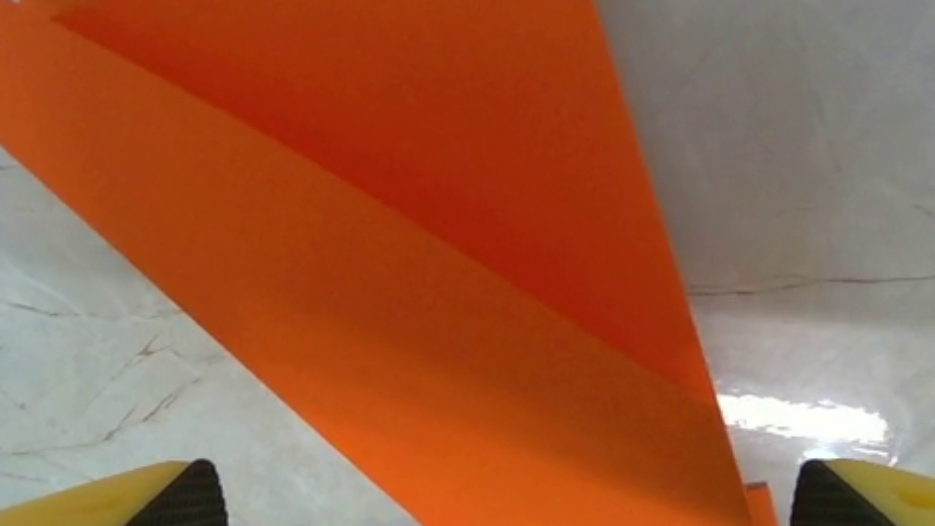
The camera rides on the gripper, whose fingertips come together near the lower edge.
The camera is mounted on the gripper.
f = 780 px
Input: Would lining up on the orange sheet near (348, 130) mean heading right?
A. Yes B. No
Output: B
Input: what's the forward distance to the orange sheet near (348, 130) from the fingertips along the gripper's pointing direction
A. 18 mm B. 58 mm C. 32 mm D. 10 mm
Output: C
